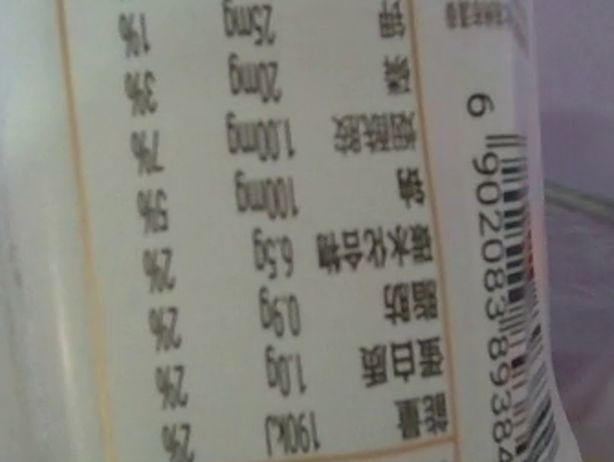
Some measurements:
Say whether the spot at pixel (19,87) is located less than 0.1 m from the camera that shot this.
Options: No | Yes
Yes
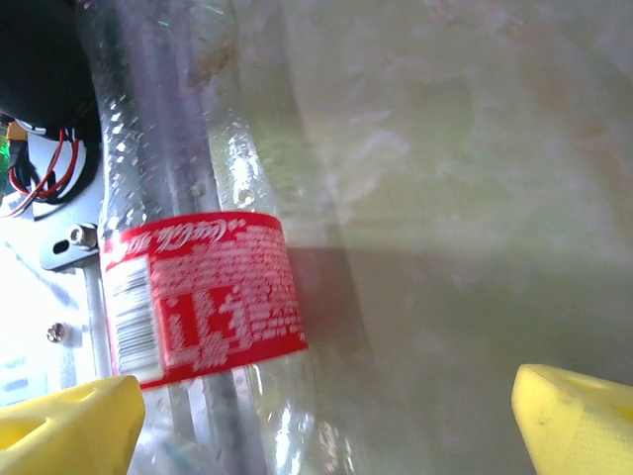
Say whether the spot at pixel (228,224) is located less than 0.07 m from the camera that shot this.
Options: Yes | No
No
